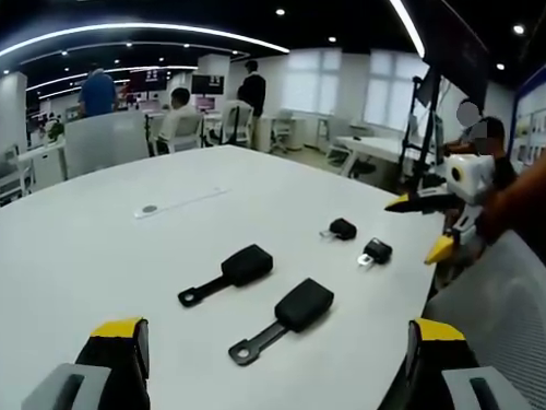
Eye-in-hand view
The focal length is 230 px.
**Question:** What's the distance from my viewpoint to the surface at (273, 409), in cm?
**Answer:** Maybe 16.2 centimeters.

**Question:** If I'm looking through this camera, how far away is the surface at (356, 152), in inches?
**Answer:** It's 85.1 inches away.

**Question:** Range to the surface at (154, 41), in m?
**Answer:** 3.509 meters from the camera.

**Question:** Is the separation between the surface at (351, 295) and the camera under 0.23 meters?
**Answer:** No.

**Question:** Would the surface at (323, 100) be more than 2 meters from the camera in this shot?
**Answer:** Yes.

